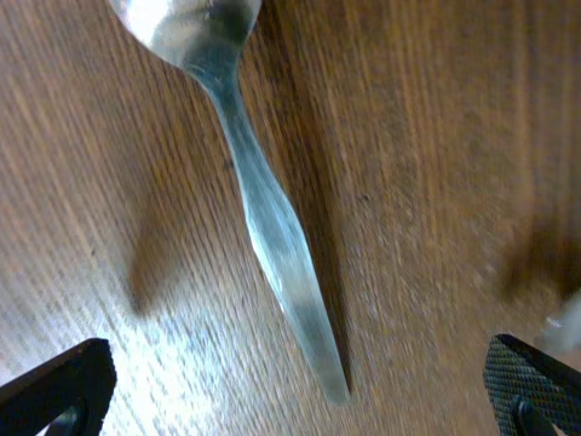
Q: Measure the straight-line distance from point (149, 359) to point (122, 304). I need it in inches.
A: Just about 0.8 inches.
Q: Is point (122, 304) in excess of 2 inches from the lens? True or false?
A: true
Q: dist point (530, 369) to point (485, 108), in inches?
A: That's roughly 2.2 inches.
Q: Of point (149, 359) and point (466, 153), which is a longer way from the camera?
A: Point (149, 359) is the farther one.
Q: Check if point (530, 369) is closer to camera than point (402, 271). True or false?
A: true
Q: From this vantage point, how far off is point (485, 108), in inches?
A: It's about 3.3 inches away.
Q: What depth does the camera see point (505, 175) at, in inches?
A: 3.5 inches from the camera.
